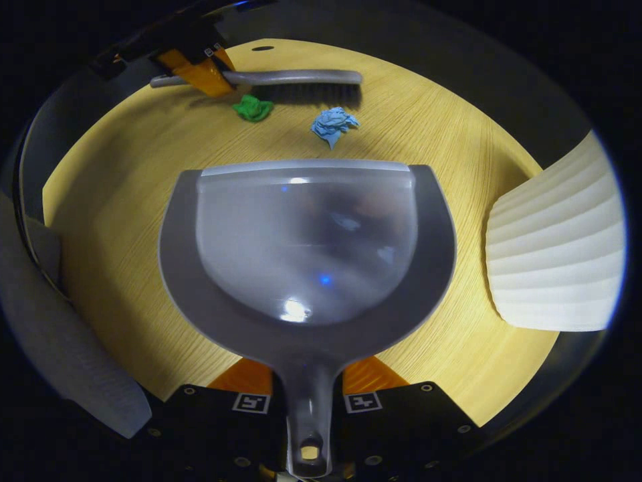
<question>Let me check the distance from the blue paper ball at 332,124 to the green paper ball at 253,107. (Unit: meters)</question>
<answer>Roughly 0.106m</answer>
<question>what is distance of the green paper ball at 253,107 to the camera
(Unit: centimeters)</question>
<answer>Roughly 21.3cm</answer>
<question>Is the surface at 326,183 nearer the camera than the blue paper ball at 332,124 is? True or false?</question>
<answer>True</answer>
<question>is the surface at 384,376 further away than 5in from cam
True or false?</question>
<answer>False</answer>
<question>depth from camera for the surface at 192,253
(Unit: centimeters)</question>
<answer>Roughly 14.5cm</answer>
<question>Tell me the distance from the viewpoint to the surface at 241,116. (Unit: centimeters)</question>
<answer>Roughly 22.4cm</answer>
